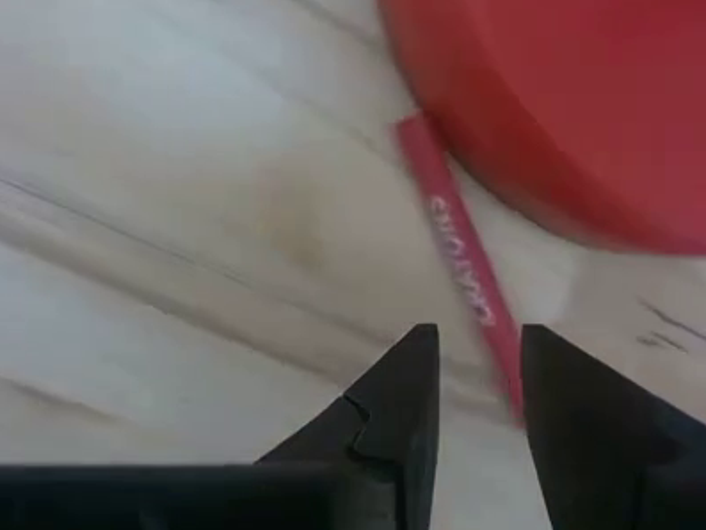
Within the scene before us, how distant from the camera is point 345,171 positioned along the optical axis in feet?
0.428

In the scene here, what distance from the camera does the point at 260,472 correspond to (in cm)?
3.7

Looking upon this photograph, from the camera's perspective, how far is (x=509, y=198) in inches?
5.26

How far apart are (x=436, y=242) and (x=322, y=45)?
51mm

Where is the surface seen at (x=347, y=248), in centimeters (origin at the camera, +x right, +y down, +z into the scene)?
(-0.1, -0.4, 13.2)

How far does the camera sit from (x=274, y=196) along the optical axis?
12.9 centimetres

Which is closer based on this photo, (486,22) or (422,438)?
(422,438)

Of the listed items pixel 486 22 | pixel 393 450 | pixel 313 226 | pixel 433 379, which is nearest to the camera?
pixel 393 450

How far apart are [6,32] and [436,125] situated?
0.289ft

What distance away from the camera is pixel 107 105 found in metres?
0.122

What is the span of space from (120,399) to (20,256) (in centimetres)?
3.5

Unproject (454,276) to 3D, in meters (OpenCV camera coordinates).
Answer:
(0.025, 0.003, 0.137)

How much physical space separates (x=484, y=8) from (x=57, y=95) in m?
0.086

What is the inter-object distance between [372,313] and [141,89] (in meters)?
0.068

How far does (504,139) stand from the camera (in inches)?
4.70

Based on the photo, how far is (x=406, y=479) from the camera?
0.061 metres

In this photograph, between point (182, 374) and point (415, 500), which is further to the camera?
point (182, 374)

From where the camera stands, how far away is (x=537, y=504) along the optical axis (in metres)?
0.145

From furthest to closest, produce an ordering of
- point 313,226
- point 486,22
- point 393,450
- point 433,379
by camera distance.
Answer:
point 313,226 → point 486,22 → point 433,379 → point 393,450

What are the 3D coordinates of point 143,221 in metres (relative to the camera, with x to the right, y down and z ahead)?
(-0.043, -0.009, 0.125)

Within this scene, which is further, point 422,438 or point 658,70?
point 658,70

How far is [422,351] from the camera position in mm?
92

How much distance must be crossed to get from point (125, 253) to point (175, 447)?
4.3cm
